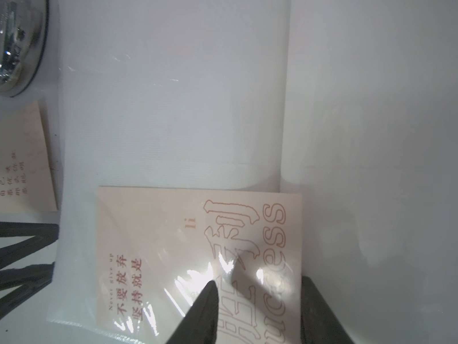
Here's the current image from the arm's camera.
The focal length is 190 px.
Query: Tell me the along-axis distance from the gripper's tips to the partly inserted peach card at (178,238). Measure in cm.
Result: 3.5
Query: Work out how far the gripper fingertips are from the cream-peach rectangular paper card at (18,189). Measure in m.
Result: 0.279
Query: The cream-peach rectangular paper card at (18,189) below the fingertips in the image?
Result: no
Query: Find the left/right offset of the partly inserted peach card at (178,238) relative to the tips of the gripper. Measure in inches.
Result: 1.7 to the left
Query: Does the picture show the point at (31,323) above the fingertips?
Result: no
